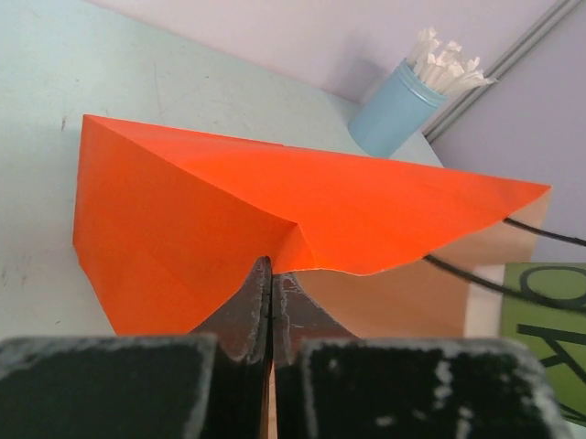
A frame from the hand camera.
Input: Which of the two, the point at (363, 212) or the point at (118, 150), is further from the camera?
(A) the point at (363, 212)
(B) the point at (118, 150)
Output: B
Input: What's the depth of the point at (69, 125) in this frame?
(A) 0.399 m
(B) 0.719 m
(C) 1.294 m
Output: A
Input: Is the point at (93, 226) further away from the camera than the point at (317, 77)?
(A) Yes
(B) No
Output: B
